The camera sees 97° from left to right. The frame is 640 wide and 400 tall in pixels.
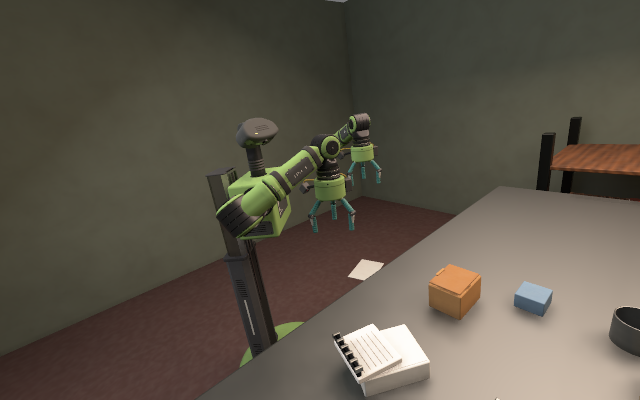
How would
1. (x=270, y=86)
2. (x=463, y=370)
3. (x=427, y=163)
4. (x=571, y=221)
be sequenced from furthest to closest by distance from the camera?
1. (x=427, y=163)
2. (x=270, y=86)
3. (x=571, y=221)
4. (x=463, y=370)

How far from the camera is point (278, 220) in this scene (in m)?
1.12

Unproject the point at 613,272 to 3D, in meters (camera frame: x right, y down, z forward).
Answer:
(1.051, 0.260, 1.026)

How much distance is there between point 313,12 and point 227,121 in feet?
5.61

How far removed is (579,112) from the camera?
227.5 cm

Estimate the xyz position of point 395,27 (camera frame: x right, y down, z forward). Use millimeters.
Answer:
(846, -1934, 3212)

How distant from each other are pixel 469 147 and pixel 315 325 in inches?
108.13

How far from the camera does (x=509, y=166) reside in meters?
2.77

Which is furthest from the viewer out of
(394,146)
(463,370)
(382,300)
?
(394,146)

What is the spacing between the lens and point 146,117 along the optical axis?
8.164 ft

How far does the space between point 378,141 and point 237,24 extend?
214.4cm

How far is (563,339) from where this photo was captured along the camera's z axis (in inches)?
31.56

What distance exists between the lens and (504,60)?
2.54m

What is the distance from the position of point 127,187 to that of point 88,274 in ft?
2.59

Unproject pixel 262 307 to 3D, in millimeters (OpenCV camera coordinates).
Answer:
(-274, 513, 1367)

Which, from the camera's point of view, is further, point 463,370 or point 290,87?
point 290,87

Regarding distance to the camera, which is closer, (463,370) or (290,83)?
(463,370)

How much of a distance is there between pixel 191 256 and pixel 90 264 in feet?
2.65

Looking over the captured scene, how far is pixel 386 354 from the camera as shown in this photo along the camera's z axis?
742 mm

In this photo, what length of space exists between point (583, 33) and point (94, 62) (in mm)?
3702

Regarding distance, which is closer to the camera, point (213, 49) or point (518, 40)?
point (518, 40)

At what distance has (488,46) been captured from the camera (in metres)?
2.60

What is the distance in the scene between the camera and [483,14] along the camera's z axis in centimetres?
255.5
